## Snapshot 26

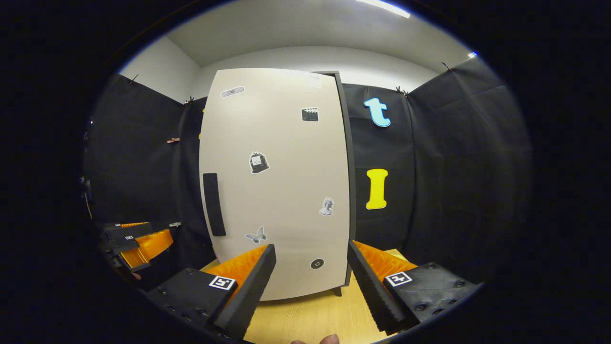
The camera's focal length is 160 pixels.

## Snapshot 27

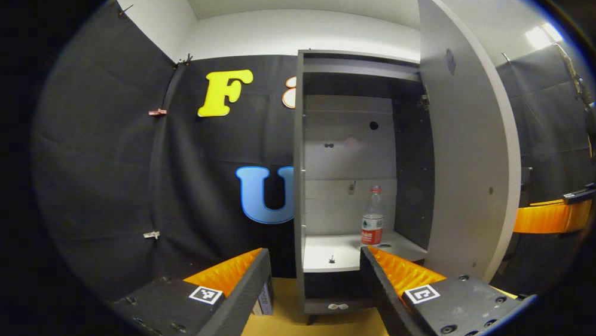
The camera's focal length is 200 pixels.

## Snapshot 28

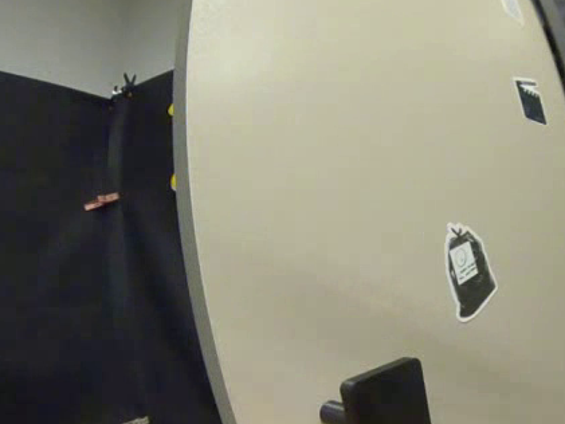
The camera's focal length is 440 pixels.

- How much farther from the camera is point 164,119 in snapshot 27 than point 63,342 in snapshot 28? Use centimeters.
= 40.6
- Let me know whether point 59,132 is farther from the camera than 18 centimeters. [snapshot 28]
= Yes
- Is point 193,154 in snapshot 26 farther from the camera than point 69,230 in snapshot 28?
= No
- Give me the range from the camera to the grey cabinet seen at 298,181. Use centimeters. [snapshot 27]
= 39.3
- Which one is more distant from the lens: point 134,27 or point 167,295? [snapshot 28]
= point 134,27
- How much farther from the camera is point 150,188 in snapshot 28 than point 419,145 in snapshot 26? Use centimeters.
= 18.5
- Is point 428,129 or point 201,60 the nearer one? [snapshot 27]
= point 428,129
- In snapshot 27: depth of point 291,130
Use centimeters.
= 86.8
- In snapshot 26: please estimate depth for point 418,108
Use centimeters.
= 23.5
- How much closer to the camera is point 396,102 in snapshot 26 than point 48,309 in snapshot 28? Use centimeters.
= 13.1
